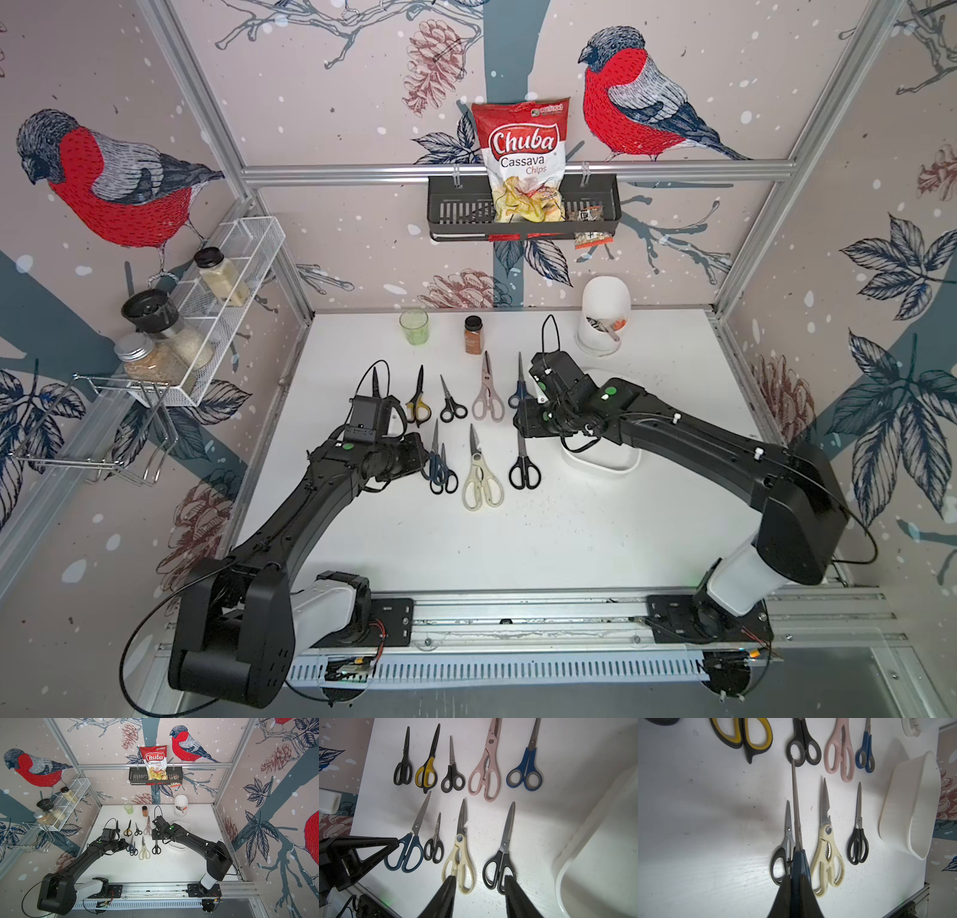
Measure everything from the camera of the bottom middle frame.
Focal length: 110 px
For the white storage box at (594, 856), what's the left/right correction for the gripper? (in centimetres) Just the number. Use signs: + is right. 18.7
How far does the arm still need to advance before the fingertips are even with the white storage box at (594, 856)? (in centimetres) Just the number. 7.3
